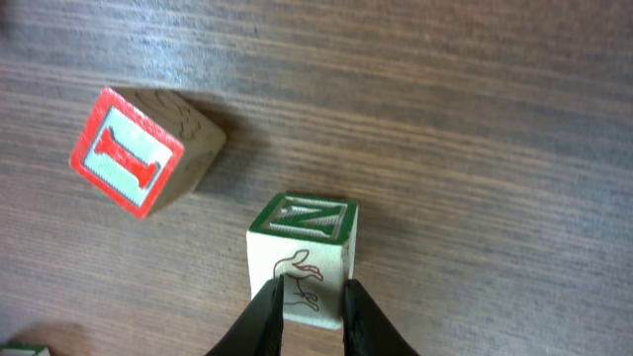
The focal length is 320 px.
- If a gripper meant to grasp the rightmost of the red-faced cube at (150, 142) or the cream cube at (302, 231) in the image slipped onto the other one, which did it end up grasping? Format: JSON
- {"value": "the red-faced cube"}
- Pulling a blind down over this picture from the top, which disappears first: the cream cube at (302, 231) or the red-faced cube at (150, 142)? Format: JSON
- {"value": "the red-faced cube"}
- If every pixel's x is replaced by image width minus x, does the cream cube at (302, 231) then sit to the left or right of the red-faced cube at (150, 142)? Format: JSON
- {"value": "left"}
